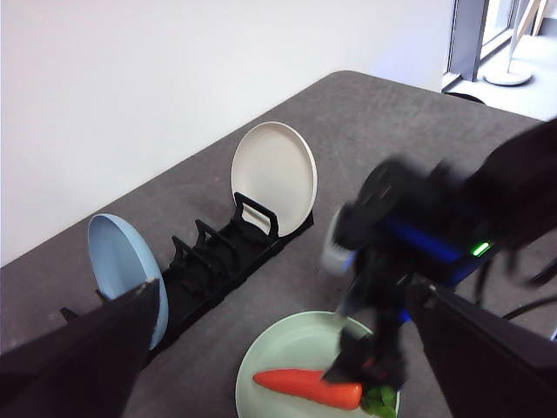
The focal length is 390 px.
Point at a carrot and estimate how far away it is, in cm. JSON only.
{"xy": [304, 388], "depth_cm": 48.9}
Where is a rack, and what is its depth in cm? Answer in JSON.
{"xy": [225, 252], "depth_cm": 68.8}
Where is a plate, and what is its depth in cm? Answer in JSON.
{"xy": [279, 349], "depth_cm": 54.9}
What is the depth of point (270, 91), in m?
1.07
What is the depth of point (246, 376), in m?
0.52
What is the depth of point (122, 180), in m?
0.88
